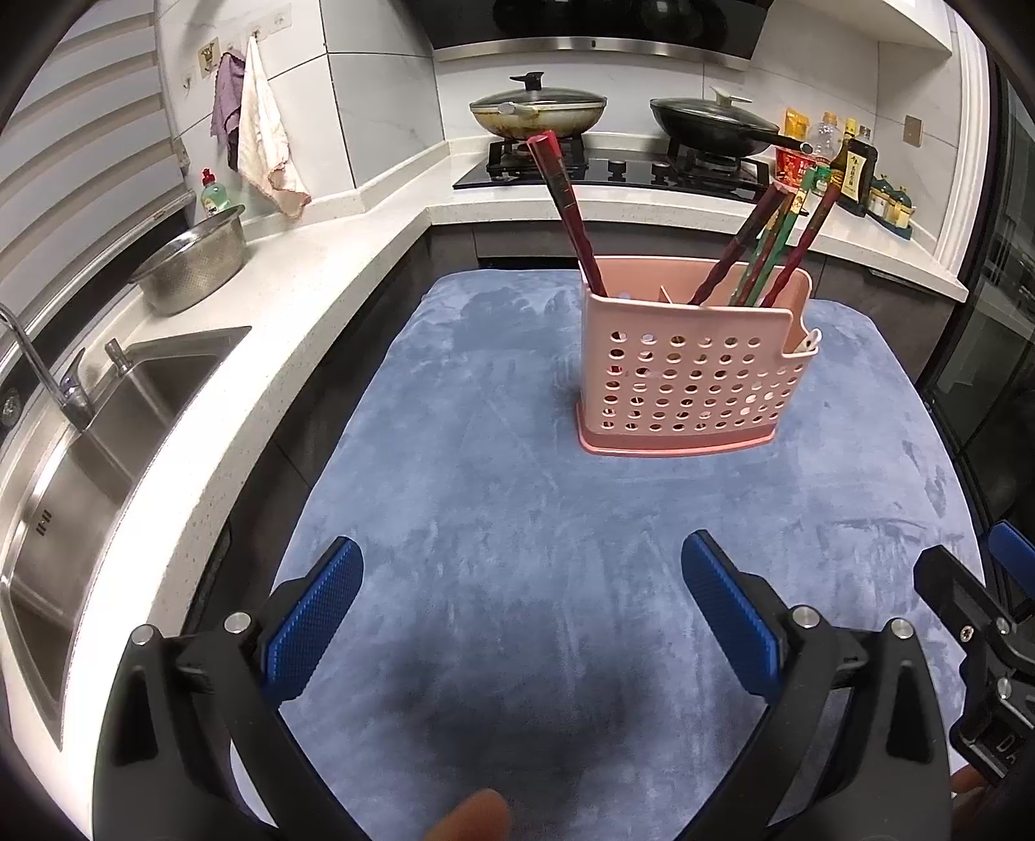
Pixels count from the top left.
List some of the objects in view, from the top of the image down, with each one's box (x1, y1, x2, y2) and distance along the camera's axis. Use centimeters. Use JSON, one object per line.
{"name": "white towel", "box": [238, 36, 312, 218], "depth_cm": 50.8}
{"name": "frying pan with lid", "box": [650, 88, 812, 158], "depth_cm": 59.0}
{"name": "chopstick", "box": [526, 130, 607, 298], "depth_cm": 15.1}
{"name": "black gas stove", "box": [454, 137, 770, 202], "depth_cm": 72.8}
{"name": "chopstick", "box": [761, 180, 841, 307], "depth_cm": 17.7}
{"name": "chopstick", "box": [688, 181, 785, 305], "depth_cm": 13.2}
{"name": "chopstick", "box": [728, 195, 794, 306], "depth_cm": 22.9}
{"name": "pink plastic basket", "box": [577, 256, 818, 456], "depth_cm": 25.7}

